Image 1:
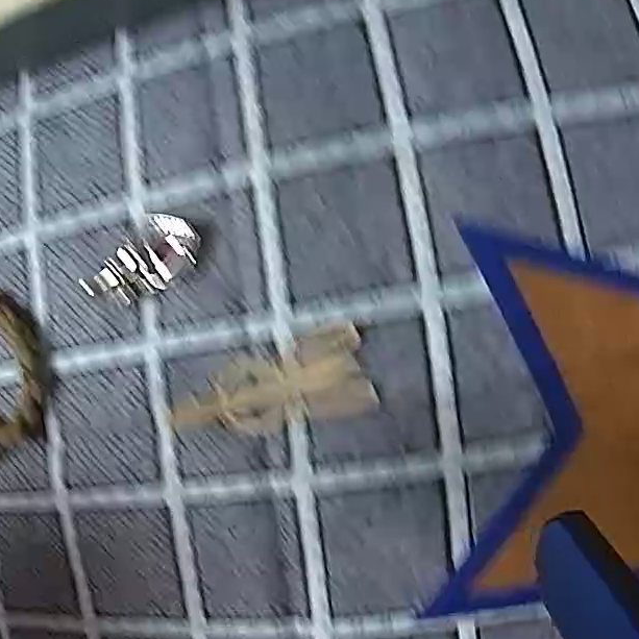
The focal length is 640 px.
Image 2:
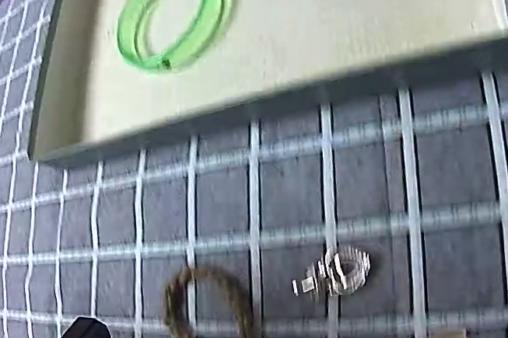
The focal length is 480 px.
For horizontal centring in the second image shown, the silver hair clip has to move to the left.
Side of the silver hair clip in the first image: left.
